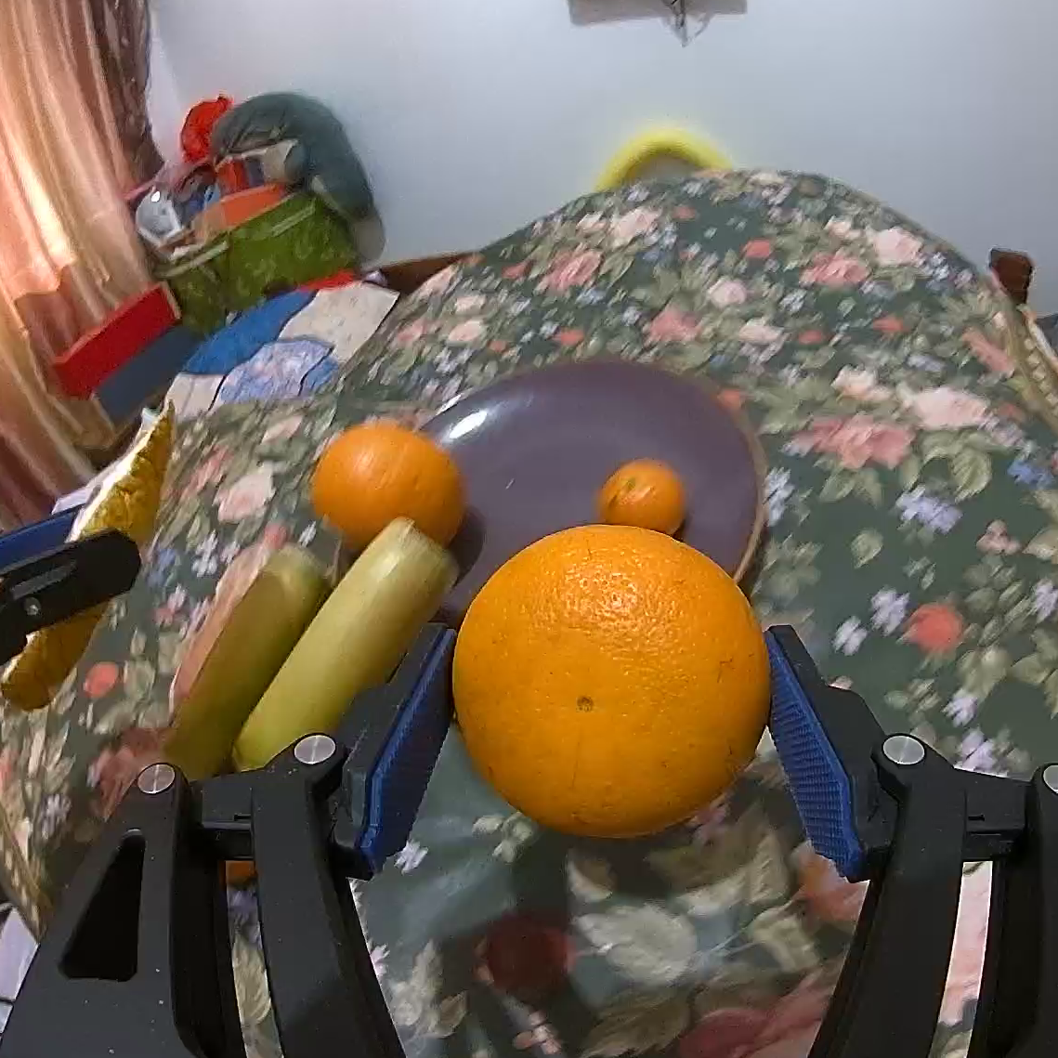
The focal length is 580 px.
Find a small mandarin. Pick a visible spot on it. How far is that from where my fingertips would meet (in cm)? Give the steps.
Where the fingertips would meet: at (608, 654), depth ≈ 12.9 cm
Small mandarin: at (645, 494), depth ≈ 21.3 cm
Ahead = object depth - fingertip depth = 21.3 - 12.9 = 8.4 cm
Right of the fingertips ≈ 1.4 cm
Down from the fingertips ≈ -3.7 cm
Straight-line distance = √(ahead² + right² + down²) = √(8.4² + 1.4² + (-3.7)²) = 9.3 cm
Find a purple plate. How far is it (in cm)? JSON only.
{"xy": [547, 448], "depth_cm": 28.1}
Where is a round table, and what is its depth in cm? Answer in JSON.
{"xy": [946, 476], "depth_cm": 23.4}
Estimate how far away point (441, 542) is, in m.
0.229
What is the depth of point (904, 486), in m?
0.234
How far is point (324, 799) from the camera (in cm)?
6.4
